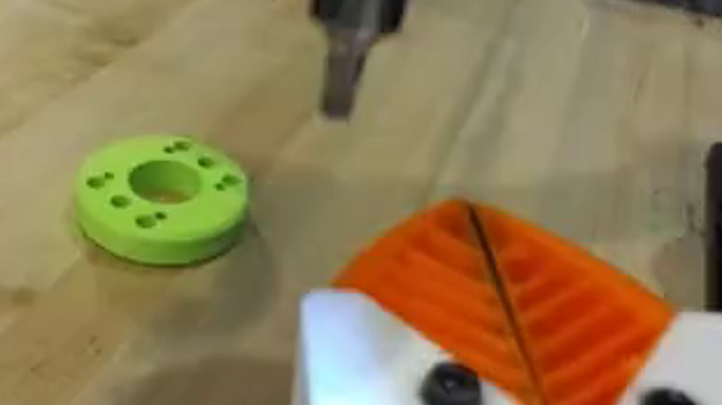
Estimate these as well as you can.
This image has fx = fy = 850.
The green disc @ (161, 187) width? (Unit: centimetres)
About 8.5 cm.
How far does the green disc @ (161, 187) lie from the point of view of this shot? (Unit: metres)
About 0.449 m.
